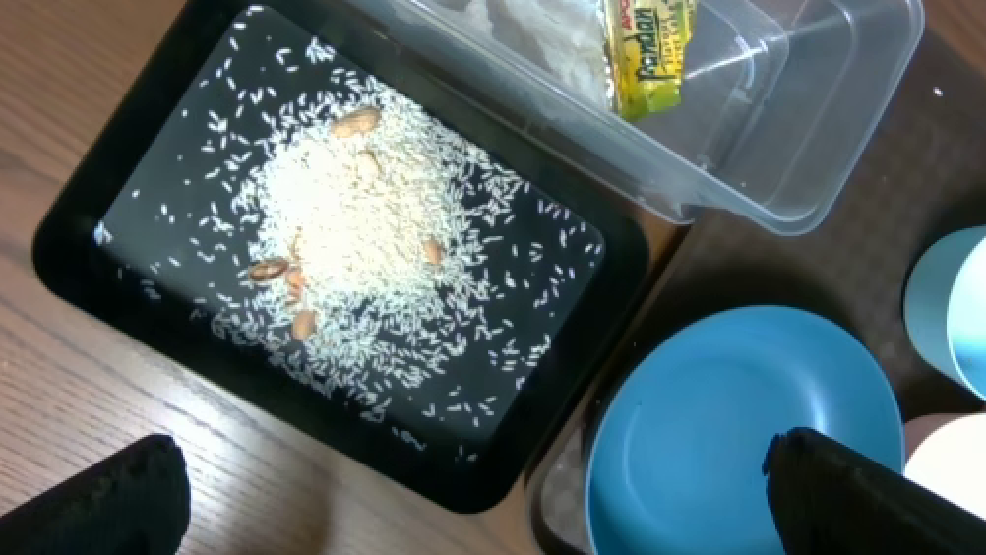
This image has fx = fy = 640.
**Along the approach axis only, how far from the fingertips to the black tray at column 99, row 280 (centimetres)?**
22.3 centimetres ahead.

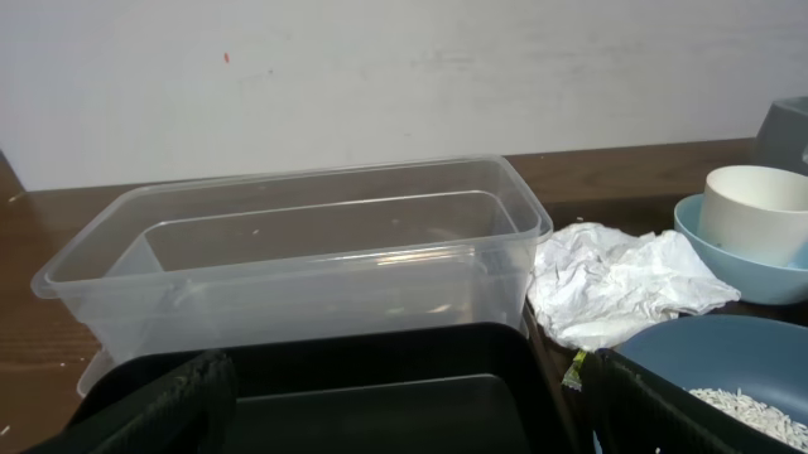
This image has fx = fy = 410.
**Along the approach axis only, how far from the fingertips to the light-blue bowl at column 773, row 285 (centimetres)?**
17.8 centimetres ahead.

